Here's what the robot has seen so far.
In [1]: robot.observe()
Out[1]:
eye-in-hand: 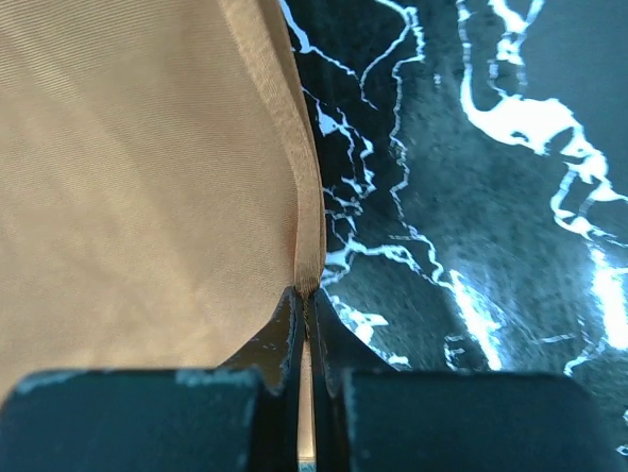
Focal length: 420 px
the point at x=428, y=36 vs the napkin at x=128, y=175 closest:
The point at x=428, y=36.
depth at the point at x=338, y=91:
116 millimetres.
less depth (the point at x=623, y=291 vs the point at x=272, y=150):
The point at x=272, y=150.
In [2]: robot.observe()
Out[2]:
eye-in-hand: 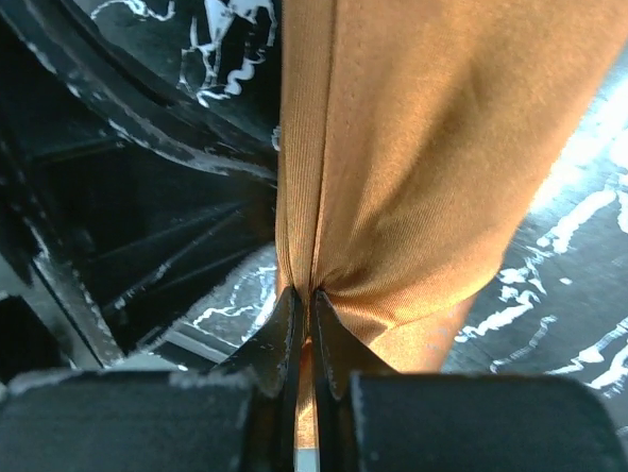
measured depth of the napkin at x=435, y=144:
126 millimetres.
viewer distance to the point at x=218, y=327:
221 millimetres.
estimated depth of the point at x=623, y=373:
170 millimetres.
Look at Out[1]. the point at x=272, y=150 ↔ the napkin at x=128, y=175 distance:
48 millimetres.
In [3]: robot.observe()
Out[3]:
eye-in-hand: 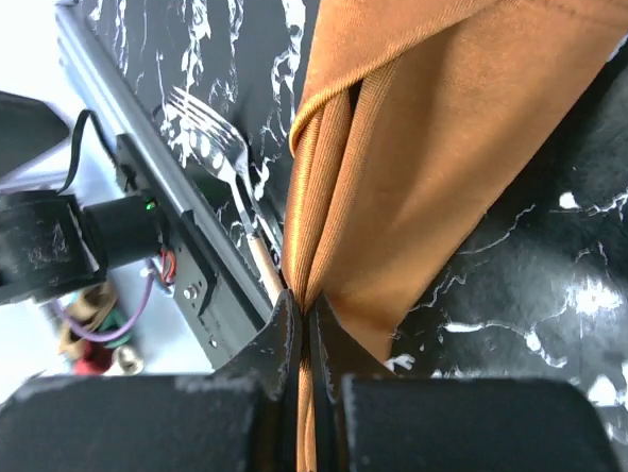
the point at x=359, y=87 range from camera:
105 millimetres.
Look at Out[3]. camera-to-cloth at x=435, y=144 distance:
122 millimetres.
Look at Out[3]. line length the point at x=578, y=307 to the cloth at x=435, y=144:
82 millimetres.
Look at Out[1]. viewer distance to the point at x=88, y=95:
119 millimetres.
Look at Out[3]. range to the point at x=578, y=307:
146 millimetres.
